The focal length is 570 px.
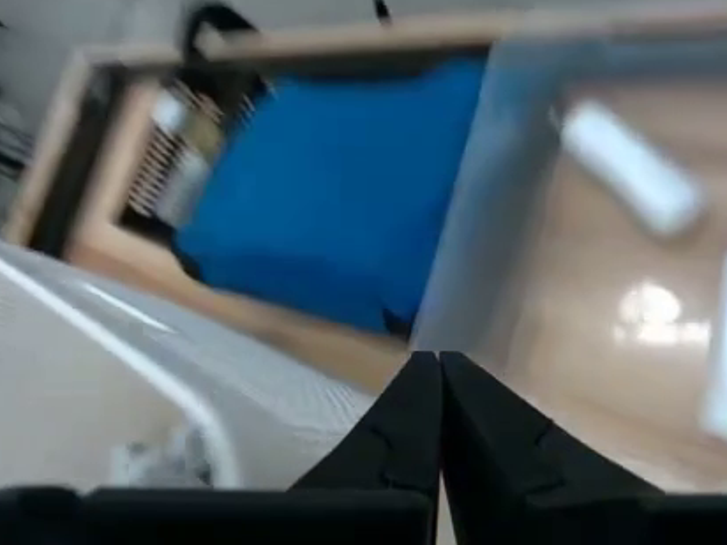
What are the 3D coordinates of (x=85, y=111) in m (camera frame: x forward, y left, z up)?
(0.680, 0.326, 0.189)

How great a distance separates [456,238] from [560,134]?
10.1 cm

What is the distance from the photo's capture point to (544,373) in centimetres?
29.4

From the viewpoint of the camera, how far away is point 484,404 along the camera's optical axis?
0.260ft

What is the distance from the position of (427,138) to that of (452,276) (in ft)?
0.257

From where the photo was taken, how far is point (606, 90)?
1.034 feet

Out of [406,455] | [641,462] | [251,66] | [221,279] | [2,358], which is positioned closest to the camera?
[406,455]

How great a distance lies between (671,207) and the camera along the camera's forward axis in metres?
0.254

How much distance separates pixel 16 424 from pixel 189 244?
0.478 ft

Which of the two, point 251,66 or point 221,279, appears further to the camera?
point 251,66

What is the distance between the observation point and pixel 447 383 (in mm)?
89

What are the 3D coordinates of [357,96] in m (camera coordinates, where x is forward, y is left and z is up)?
(0.353, 0.003, 0.109)

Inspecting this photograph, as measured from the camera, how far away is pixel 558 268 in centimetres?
30.5

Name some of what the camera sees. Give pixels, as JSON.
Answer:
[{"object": "clear tray", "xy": [666, 237]}]

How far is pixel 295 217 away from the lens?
1.096ft

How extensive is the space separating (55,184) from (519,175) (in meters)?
0.577

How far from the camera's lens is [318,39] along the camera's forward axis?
0.464 metres

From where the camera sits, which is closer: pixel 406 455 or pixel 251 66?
pixel 406 455
